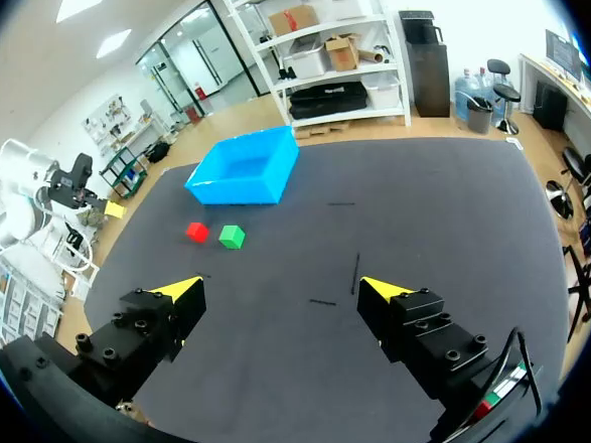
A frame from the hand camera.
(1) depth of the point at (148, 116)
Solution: 324.4 centimeters
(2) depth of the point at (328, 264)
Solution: 29.4 centimeters
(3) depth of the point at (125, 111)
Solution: 295.7 centimeters
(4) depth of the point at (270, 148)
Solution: 48.4 centimeters
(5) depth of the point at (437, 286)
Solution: 21.5 centimeters
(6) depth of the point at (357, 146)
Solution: 42.5 centimeters
